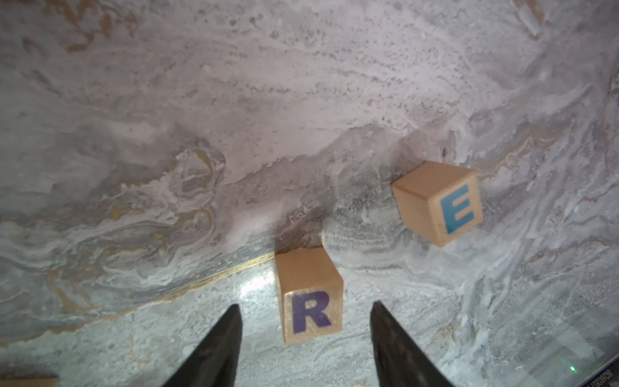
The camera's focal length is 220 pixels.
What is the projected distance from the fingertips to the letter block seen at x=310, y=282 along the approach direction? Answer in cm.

1.0cm

